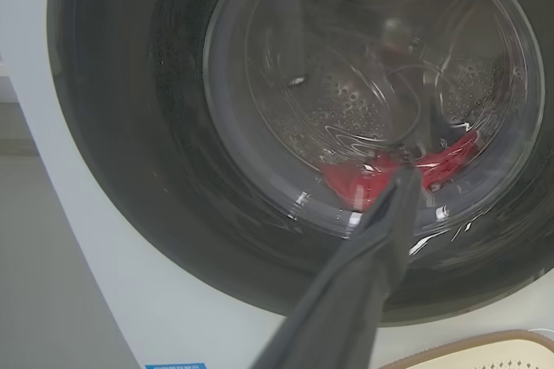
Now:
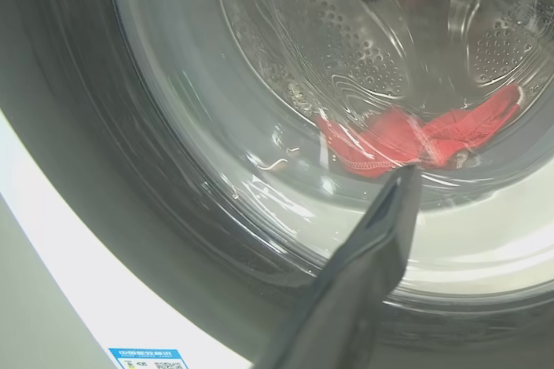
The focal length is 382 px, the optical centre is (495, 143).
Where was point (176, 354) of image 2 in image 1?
[202, 367]
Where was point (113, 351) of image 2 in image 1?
[148, 368]
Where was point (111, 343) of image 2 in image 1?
[148, 360]
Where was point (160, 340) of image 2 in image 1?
[189, 355]
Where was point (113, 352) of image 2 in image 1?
out of view
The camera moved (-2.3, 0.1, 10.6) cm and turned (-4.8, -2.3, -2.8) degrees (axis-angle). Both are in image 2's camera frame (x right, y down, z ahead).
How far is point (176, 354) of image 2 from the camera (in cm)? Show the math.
Match in image 1: (202, 367)
Lens distortion: too large to triangulate
Estimated depth: about 37.8 cm
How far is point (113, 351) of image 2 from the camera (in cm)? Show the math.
Match in image 1: (148, 368)
Lens distortion: too large to triangulate
Estimated depth: about 36.5 cm
